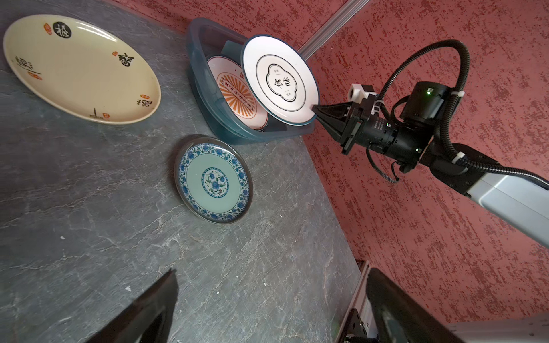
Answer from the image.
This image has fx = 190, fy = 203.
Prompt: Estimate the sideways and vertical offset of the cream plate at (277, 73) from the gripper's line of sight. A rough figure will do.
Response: The in-plane displacement between the gripper axis and the cream plate at (277, 73) amounts to 1 cm to the right and 8 cm up.

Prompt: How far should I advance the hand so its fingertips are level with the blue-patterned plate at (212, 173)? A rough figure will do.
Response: Depth-wise, along the approach, the blue-patterned plate at (212, 173) lies in front of the fingers by 25 cm.

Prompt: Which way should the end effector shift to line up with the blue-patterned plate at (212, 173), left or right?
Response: The blue-patterned plate at (212, 173) is positioned to the gripper's left.

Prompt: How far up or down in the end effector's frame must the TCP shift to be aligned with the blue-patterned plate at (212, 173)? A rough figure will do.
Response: The gripper's vertical error to the blue-patterned plate at (212, 173), expressed in its own frame, is 7 cm down.

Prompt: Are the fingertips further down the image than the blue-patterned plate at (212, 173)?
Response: Yes.

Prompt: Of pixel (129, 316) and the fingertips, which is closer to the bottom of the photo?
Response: Pixel (129, 316) is nearer the bottom of the photo than the fingertips.

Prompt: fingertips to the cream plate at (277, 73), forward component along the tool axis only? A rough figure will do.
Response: Counting only the direction the gripper points, the cream plate at (277, 73) is ahead of the jaw tips by 36 cm.

